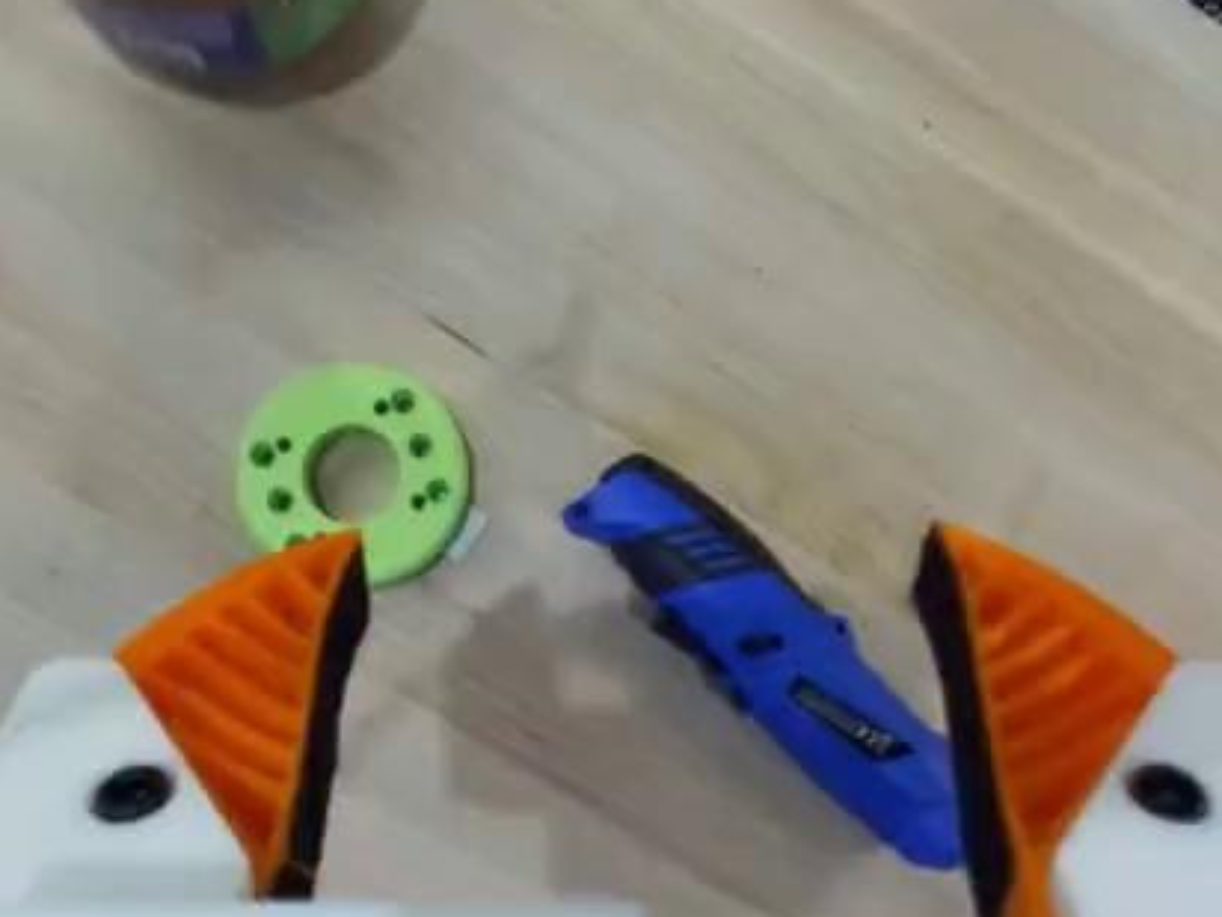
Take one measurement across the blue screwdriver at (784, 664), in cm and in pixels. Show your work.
True size ≈ 5.3 cm
Opposite edges: (741, 710), (835, 611)
Size in the image = √((835 - 741)² + (710 - 611)²) = 137 px
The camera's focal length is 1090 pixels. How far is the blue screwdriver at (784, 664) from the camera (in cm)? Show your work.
Distance = focal length × true size / size in the image = 1090 × 5.3 / 137 = 42.2 cm
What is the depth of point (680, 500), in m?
0.423
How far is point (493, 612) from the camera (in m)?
0.444
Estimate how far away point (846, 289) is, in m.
0.475
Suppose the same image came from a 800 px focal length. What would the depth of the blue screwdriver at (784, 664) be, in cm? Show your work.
Distance = focal length × true size / size in the image = 800 × 5.3 / 137 = 30.9 cm
